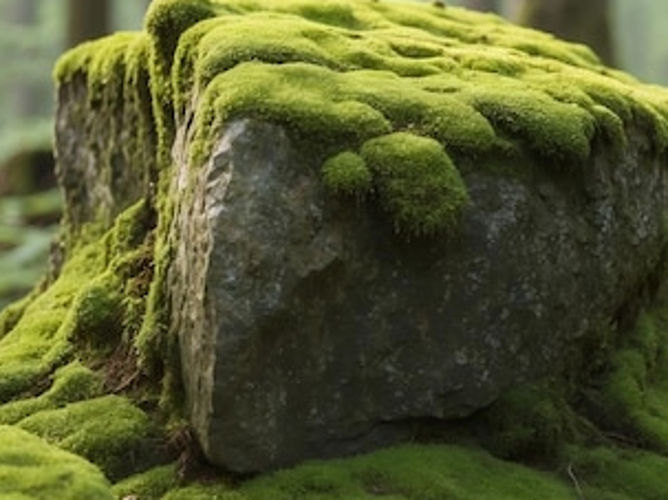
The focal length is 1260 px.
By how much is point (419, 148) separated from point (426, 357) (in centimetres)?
87

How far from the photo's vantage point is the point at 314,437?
16.9ft

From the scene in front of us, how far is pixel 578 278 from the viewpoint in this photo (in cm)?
562

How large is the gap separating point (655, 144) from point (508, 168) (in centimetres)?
111

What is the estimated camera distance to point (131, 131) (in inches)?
269

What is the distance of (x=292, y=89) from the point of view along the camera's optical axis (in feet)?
17.3

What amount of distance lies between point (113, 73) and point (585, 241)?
2.92 metres

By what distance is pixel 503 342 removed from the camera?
542 cm

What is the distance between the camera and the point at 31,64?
28.1 m

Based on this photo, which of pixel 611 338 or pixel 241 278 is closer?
pixel 241 278

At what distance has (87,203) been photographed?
731cm

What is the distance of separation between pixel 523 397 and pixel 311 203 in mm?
1323

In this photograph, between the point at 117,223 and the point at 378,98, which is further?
the point at 117,223

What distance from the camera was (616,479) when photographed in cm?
548

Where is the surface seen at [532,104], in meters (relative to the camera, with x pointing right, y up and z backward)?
(0.89, 0.65, -5.58)

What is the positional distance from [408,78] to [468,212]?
0.93 metres

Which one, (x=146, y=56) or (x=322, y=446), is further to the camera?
(x=146, y=56)

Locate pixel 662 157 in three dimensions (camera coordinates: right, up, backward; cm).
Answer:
(164, 46, -619)

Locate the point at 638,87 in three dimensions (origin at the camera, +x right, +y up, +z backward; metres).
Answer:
(1.71, 0.91, -6.95)

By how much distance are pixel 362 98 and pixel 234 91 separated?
61 centimetres

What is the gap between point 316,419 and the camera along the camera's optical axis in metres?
5.13
